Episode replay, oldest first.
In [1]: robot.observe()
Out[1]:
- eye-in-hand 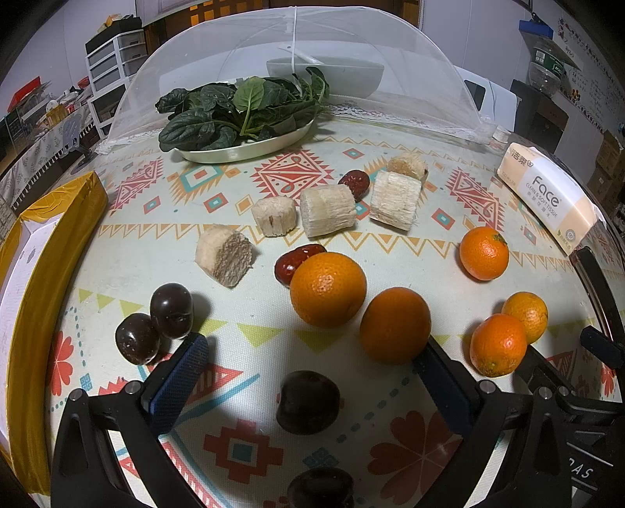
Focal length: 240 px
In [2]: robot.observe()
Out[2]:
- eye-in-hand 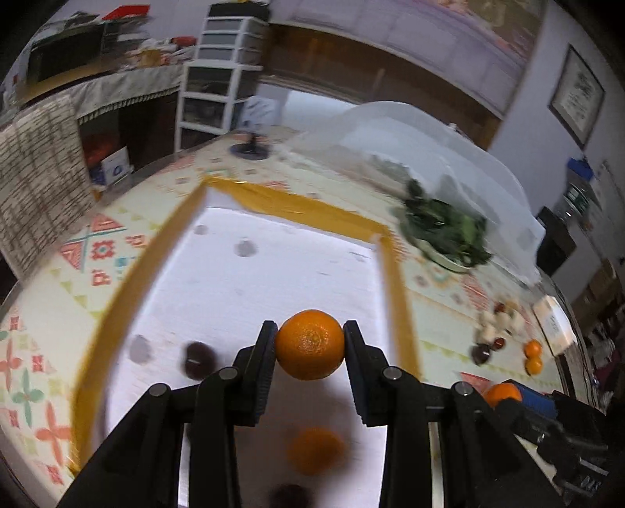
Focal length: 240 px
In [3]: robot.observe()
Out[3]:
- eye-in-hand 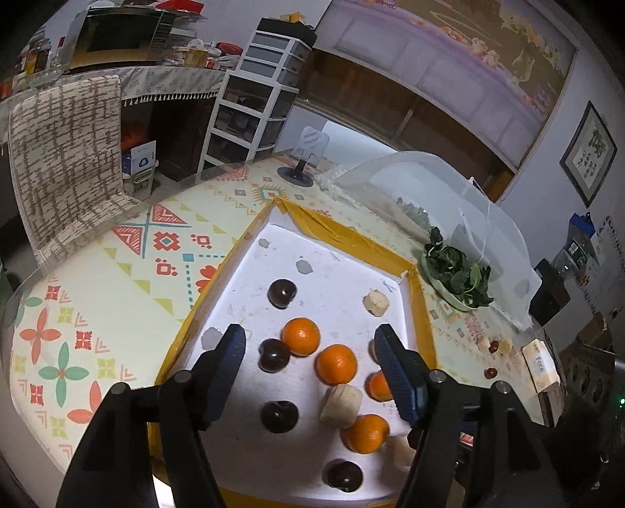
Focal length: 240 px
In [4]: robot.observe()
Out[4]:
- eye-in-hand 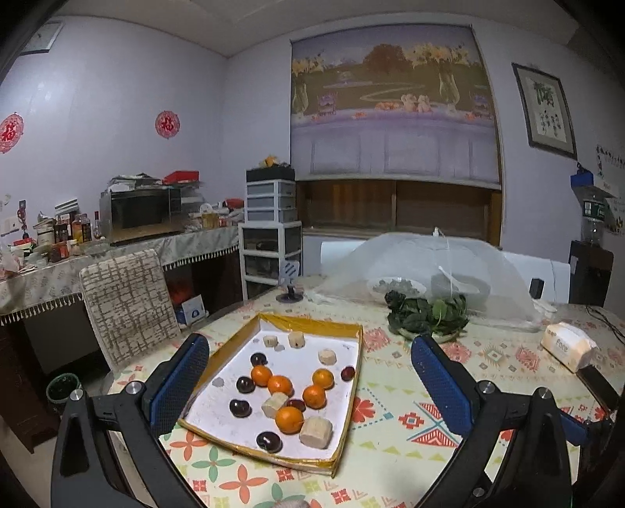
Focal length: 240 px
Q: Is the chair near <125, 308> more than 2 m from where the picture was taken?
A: no
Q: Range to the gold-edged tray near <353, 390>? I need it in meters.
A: 0.287 m
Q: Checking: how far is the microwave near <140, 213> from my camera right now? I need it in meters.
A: 1.057 m
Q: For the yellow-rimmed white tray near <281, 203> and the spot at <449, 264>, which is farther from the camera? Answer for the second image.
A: the spot at <449, 264>
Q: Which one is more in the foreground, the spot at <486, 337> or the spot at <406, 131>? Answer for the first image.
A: the spot at <486, 337>
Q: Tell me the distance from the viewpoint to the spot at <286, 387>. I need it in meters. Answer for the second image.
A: 0.161 m
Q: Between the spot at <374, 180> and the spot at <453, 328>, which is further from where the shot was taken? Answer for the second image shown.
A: the spot at <374, 180>
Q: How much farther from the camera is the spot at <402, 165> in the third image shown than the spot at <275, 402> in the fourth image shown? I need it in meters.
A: 0.216 m
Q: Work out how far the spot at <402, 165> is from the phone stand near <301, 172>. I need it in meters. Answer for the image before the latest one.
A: 0.233 m
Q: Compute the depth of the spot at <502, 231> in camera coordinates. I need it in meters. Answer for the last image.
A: 1.172 m
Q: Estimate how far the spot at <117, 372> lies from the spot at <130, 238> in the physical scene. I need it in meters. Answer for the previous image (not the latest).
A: 0.146 m
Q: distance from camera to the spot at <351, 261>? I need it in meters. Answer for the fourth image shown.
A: 0.695 m
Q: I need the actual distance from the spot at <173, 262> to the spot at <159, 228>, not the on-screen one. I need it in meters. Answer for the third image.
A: 0.056 m
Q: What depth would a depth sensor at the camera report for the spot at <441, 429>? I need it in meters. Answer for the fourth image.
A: 0.228 m
